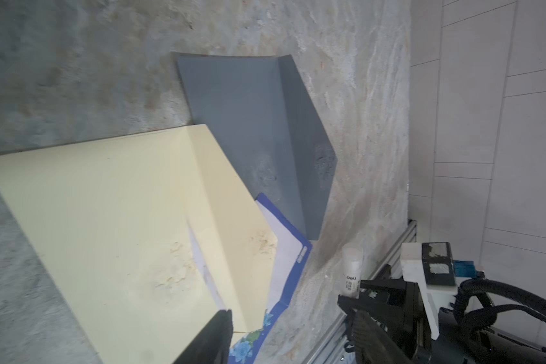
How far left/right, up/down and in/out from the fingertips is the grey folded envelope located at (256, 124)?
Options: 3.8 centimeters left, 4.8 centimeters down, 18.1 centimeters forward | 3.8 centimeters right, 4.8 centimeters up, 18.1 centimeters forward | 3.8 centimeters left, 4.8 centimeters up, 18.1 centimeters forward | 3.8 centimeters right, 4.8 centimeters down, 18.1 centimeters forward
3.8 centimeters left, 4.8 centimeters up, 18.1 centimeters forward
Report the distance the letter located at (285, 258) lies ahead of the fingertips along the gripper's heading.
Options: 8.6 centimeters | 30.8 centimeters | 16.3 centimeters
16.3 centimeters
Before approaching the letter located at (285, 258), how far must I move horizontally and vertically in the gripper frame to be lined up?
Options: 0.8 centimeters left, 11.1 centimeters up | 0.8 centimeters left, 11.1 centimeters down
0.8 centimeters left, 11.1 centimeters down
